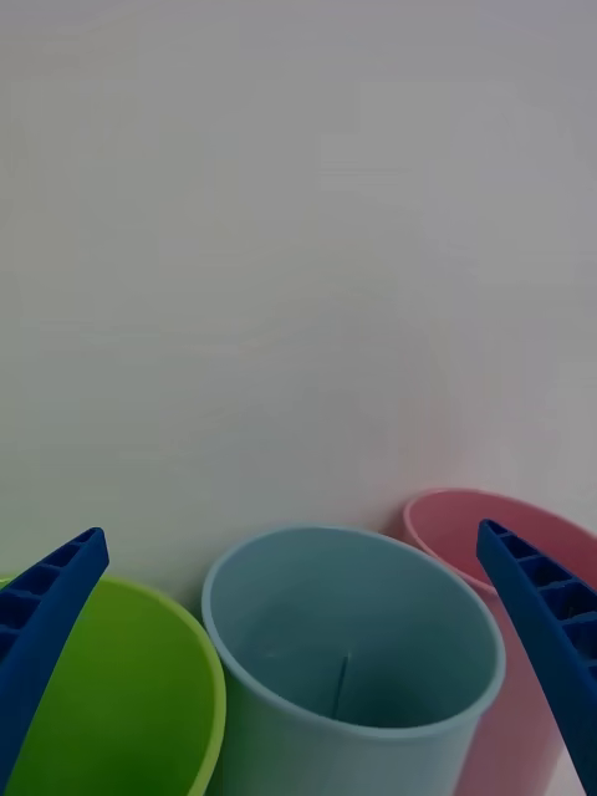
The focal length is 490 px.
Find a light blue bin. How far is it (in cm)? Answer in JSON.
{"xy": [353, 659], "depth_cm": 35.9}
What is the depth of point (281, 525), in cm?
34.4
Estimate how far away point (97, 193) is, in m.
0.24
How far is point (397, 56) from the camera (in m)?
0.31
